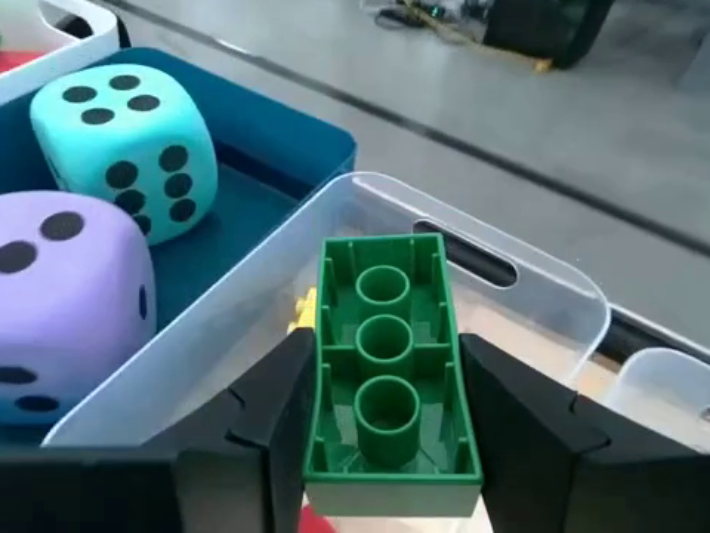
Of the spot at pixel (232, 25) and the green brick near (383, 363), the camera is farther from the spot at pixel (232, 25).
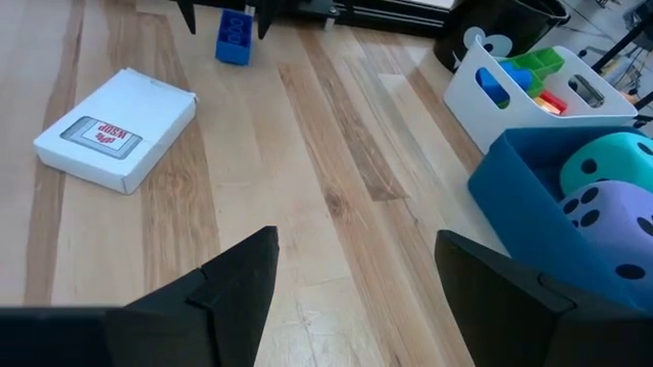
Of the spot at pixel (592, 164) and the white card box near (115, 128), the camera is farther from the spot at pixel (592, 164).
